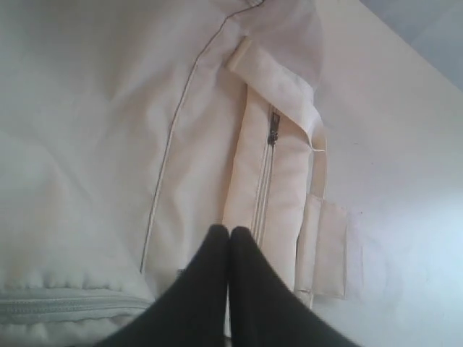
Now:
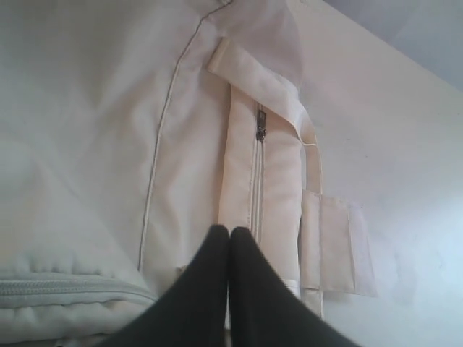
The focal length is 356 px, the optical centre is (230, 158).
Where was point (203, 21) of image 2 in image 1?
[228, 20]
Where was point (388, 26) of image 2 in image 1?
[412, 26]
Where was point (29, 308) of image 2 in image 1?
[41, 324]
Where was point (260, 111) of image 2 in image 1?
[274, 114]
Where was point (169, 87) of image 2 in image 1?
[186, 83]
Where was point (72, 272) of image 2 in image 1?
[83, 287]
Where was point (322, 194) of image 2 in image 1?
[324, 199]
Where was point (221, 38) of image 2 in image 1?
[244, 37]
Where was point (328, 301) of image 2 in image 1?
[317, 304]
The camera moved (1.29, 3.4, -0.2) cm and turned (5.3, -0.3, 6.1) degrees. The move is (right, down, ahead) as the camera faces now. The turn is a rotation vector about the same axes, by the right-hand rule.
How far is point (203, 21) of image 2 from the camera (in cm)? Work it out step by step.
Same point in image 1: (228, 20)
Lens distortion: small
Without the rotation = (228, 20) rotated by (-5.3, 0.3, -6.1) degrees = (217, 57)
Shift in y = 57 - 21 = 36 px
Pixels from centre = 57 - 158 = -101 px
Depth = (focal length * move down - pixels from centre * move ahead) / shift = (356 * 3.4 - (-101) * (-0.2)) / 36 = (1210.4 - 20.2) / 36 = 1190.2 / 36 = 33.1 cm
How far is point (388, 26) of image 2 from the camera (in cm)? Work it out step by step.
Same point in image 1: (412, 26)
Lens distortion: small
Without the rotation = (412, 26) rotated by (-5.3, 0.3, -6.1) degrees = (396, 44)
Shift in y = 44 - 26 = 18 px
Pixels from centre = 44 - 158 = -114 px
Depth = (focal length * move down - pixels from centre * move ahead) / shift = (356 * 3.4 - (-114) * (-0.2)) / 18 = (1210.4 - 22.8) / 18 = 1187.6 / 18 = 66.0 cm
